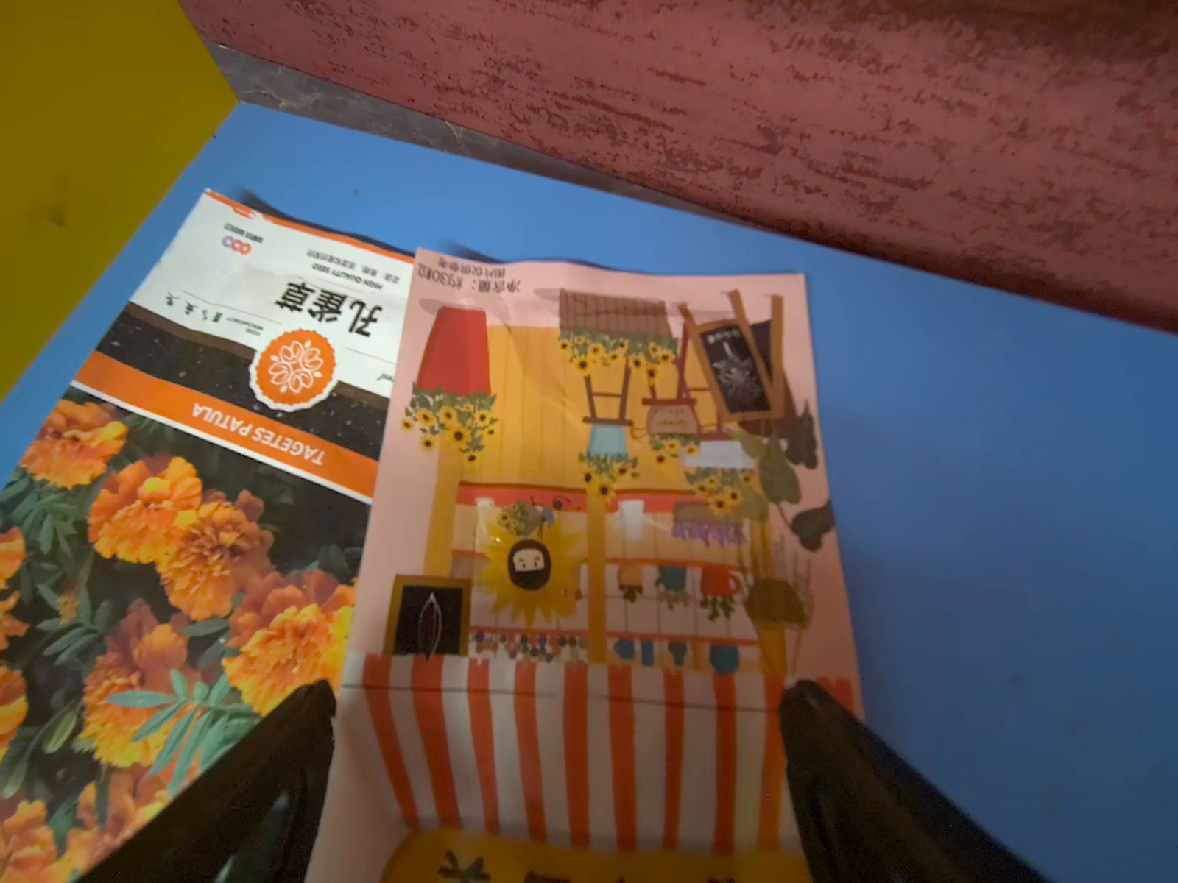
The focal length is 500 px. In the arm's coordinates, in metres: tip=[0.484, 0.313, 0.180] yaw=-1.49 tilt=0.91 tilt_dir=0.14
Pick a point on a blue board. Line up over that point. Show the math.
Blue board: pixel (1045, 443)
Where the gripper would land: (554, 711)
Error right in the image ≈ 0.121 m
Error up in the image ≈ 0.056 m
Image right, in the arm's axes = (cos(yaw), sin(yaw)) = (cos(-1.49), sin(-1.49)) = (0.081, -0.997)
Image up, in the arm's axes = (-sin(yaw), cos(yaw)) = (0.997, 0.081)
Move = error right · image right + error up · image up = 0.121 · (0.081, -0.997) + 0.056 · (0.997, 0.081) = (0.066, -0.116) m
New position = tip + move = (0.484, 0.313) + (0.066, -0.116) = (0.550, 0.197) m
Length of the move = √(0.066² + (-0.116)²) = 0.133 m
Lined up before the move (within 0.02 m)? 0.133 ≥ 0.02, so no
